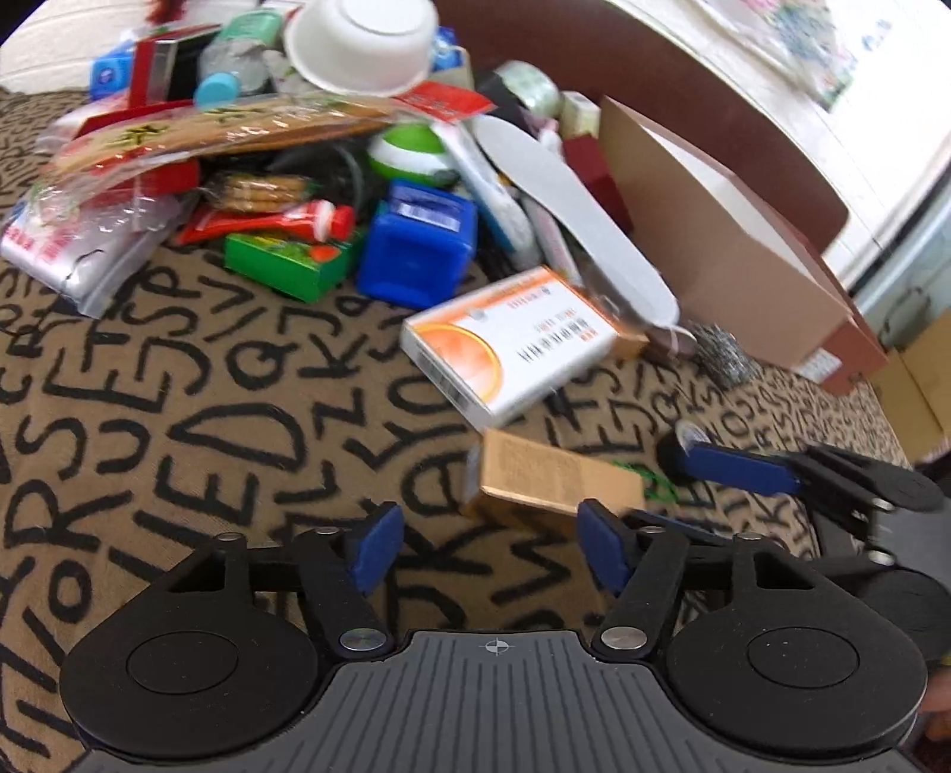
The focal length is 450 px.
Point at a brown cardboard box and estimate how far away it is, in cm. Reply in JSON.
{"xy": [523, 484], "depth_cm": 17.8}
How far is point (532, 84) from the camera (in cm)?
39.0
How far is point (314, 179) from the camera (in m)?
0.23
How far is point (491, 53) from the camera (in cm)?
41.2
